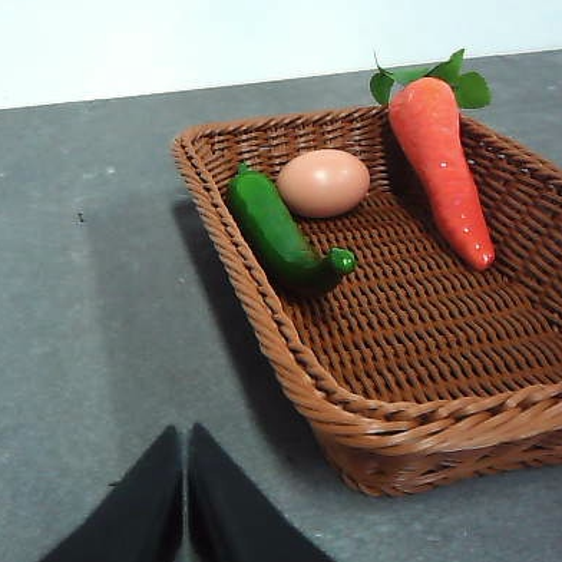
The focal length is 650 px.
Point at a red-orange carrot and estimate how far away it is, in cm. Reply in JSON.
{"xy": [440, 162], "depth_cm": 38.8}
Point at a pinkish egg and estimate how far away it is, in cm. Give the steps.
Position in the image: (323, 184)
Edge pixels: (275, 183), (370, 183)
Span in pixels = 370 - 275 = 95 px
Real span ≈ 6.0 cm
Distance from the camera = focal length · real span / span in pixels = 650 · 6.0 / 95 = 41.1 cm
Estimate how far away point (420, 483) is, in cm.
25.0
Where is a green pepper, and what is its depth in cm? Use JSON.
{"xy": [278, 234], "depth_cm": 36.0}
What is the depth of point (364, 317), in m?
0.339
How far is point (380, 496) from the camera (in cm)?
25.7
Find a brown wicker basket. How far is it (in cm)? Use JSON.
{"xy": [462, 372], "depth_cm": 30.1}
